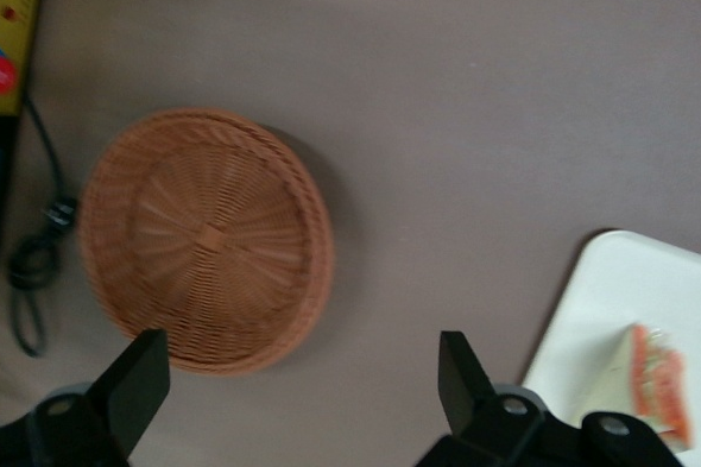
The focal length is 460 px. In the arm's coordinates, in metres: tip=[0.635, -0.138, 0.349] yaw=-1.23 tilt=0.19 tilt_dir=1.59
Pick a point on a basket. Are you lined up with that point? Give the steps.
Basket: at (208, 241)
Spot straight below the gripper: (387, 202)
Error right in the picture ≈ -0.204 m
Error up in the picture ≈ -0.045 m
Picture right, in the arm's axes = (cos(yaw), sin(yaw)) = (cos(-1.23), sin(-1.23)) = (0.334, -0.942)
Picture up, in the arm's axes = (-sin(yaw), cos(yaw)) = (0.942, 0.334)
Move = error right × picture right + error up × picture up = -0.204 × (0.334, -0.942) + (-0.045) × (0.942, 0.334) = (-0.111, 0.177) m
Target = tip + move = (0.635, -0.138) + (-0.111, 0.177) = (0.524, 0.039) m
Length of the move = √((-0.111)² + 0.177²) = 0.209 m
Lined up (within 0.02 m)? 0.209 ≥ 0.02, so no
